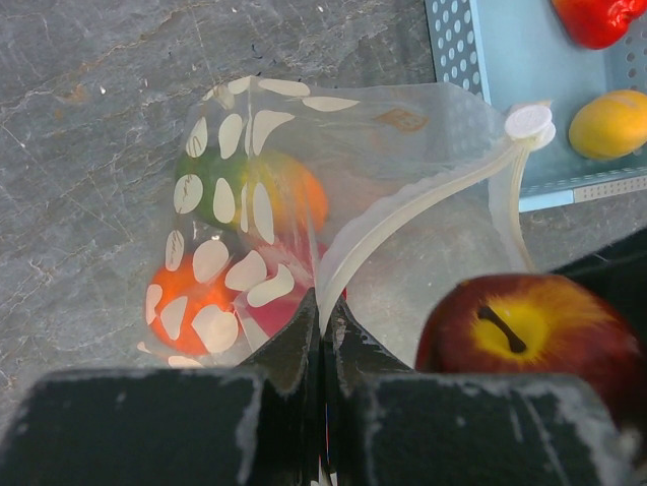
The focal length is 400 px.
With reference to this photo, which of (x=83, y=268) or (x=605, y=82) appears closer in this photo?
(x=83, y=268)

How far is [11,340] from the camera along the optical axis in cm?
31.2

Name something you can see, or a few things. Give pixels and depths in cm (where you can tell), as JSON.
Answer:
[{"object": "bag", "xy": [304, 182]}, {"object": "desk", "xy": [90, 121], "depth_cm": 31.0}, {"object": "blue basket", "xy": [455, 51], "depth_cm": 32.3}, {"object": "zipper", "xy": [404, 217]}]

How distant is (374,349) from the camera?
8.9cm

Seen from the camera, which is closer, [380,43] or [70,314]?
[70,314]

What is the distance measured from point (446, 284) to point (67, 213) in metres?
0.331

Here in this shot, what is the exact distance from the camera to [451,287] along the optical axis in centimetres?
37.7

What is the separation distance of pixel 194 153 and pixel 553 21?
0.357m

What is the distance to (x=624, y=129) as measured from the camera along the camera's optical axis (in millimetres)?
335

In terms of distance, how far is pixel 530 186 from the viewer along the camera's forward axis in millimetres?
381

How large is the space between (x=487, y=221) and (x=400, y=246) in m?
0.091

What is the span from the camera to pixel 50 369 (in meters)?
0.318

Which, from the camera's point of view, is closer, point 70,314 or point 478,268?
point 70,314

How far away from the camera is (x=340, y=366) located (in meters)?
0.079

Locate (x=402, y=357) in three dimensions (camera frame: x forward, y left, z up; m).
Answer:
(0.373, -0.075, -0.108)

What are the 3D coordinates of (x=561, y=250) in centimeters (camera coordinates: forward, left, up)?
(39.6, -24.2, -0.8)

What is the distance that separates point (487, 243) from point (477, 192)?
0.050 metres

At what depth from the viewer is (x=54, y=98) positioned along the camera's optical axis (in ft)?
0.999
